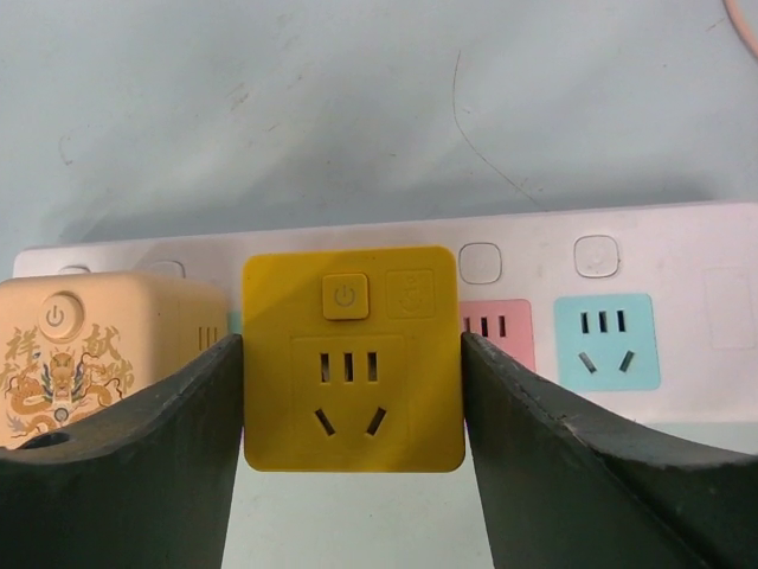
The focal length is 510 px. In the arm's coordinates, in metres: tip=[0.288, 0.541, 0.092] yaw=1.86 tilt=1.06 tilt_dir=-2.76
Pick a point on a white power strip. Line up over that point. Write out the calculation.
White power strip: at (601, 269)
Spot straight below the gripper: (354, 345)
Gap right in the picture ≈ 0.083 m
Gap up in the picture ≈ 0.030 m
Picture right, in the arm's axes = (cos(yaw), sin(yaw)) = (cos(1.86), sin(1.86)) = (-0.285, 0.958)
Picture up, in the arm's axes = (-sin(yaw), cos(yaw)) = (-0.958, -0.285)
Move = gap right × picture right + gap up × picture up = 0.083 × (-0.285, 0.958) + 0.030 × (-0.958, -0.285) = (-0.052, 0.071) m
New position = tip + move = (0.288, 0.541) + (-0.052, 0.071) = (0.236, 0.612) m
Length of the move = √((-0.052)² + 0.071²) = 0.088 m
Already lined up (within 0.02 m)? 0.088 ≥ 0.02, so no
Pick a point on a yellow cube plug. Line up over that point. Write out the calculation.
Yellow cube plug: at (353, 390)
Spot straight below the gripper: (354, 345)
Gap right in the picture ≈ 0.003 m
Gap up in the picture ≈ -0.012 m
Picture right, in the arm's axes = (cos(yaw), sin(yaw)) = (cos(1.86), sin(1.86)) = (-0.285, 0.958)
Picture up, in the arm's axes = (-sin(yaw), cos(yaw)) = (-0.958, -0.285)
Move = gap right × picture right + gap up × picture up = 0.003 × (-0.285, 0.958) + (-0.012) × (-0.958, -0.285) = (0.011, 0.006) m
New position = tip + move = (0.288, 0.541) + (0.011, 0.006) = (0.299, 0.547) m
Length of the move = √(0.011² + 0.006²) = 0.013 m
Already lined up (within 0.02 m)? 0.013 < 0.02, so yes
